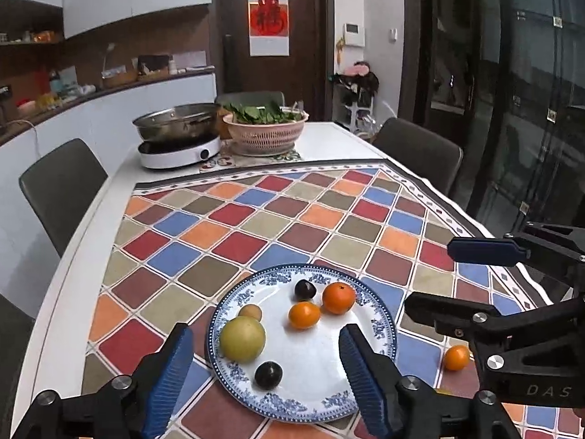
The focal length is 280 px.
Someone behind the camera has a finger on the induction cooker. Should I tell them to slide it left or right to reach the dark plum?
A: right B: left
A: right
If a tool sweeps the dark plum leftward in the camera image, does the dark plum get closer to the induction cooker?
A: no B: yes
B: yes
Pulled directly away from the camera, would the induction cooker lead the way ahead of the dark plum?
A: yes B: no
A: yes
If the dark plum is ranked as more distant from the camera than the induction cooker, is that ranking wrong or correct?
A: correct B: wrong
B: wrong
